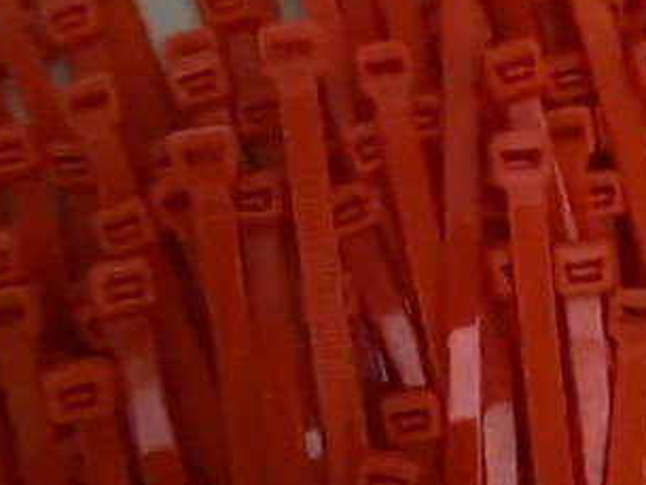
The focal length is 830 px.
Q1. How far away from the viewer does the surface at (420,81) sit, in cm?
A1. I'd say 13.9cm.

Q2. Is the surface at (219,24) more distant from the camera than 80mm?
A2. yes

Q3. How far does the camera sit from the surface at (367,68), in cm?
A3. 13.4cm, roughly.

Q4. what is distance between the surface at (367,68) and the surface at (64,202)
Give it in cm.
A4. My estimate is 5.5cm.

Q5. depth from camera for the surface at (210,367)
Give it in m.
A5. Roughly 0.133m from the viewpoint.

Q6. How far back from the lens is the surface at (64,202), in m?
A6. Roughly 0.144m.

